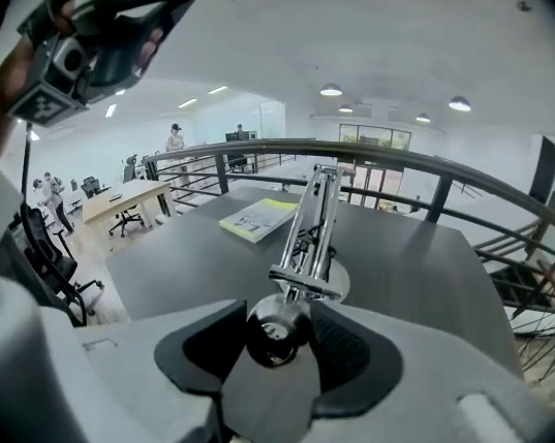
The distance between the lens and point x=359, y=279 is 34.0 centimetres.
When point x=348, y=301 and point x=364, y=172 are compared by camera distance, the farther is point x=364, y=172.
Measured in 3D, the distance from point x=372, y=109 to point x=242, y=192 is 671.1 centimetres.
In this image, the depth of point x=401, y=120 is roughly 459.3 centimetres.
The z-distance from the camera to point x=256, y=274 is 36.5 centimetres.
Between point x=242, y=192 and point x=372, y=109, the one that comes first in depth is point x=242, y=192.
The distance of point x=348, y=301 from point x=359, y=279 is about 7.2 centimetres.
